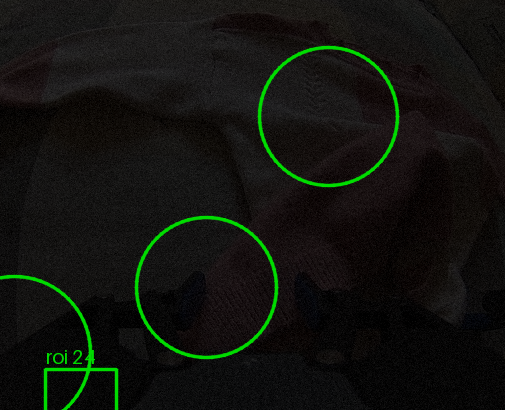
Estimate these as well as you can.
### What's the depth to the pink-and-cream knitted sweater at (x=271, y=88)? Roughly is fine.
253 mm.

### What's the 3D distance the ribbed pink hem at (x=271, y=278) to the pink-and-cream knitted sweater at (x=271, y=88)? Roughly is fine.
187 mm.

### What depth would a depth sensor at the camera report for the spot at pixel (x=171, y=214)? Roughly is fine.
189 mm.

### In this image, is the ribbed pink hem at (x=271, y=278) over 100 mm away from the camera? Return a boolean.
True

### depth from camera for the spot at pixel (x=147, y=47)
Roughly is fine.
233 mm.

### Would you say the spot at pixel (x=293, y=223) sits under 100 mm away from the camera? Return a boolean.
False

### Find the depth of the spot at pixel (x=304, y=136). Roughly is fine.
228 mm.

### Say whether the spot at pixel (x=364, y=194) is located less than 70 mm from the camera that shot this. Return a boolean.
False

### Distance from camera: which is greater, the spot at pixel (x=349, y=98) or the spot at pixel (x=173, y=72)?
The spot at pixel (x=349, y=98).

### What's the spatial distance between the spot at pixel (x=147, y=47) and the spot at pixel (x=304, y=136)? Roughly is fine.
185 mm.

